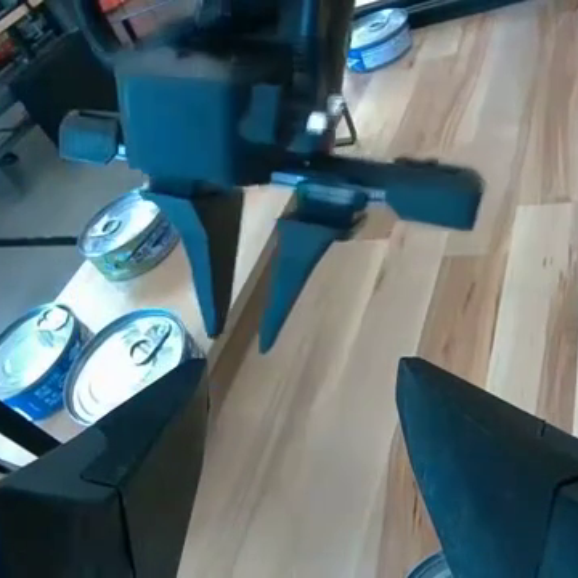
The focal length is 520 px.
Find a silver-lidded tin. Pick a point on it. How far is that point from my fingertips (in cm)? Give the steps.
Where the fingertips would meet: at (310, 385), depth ≈ 11.0 cm
Silver-lidded tin: at (142, 344), depth ≈ 32.7 cm
Forward = object depth − fingertip depth = 32.7 − 11.0 = 21.7 cm
Right of the fingertips ≈ -8.5 cm
Down from the fingertips ≈ 1.2 cm
Distance = √(forward² + right² + down²) = √(21.7² + (-8.5)² + 1.2²) = 23.3 cm
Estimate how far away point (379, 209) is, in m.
0.440
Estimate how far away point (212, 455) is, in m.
0.343
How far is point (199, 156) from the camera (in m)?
0.163
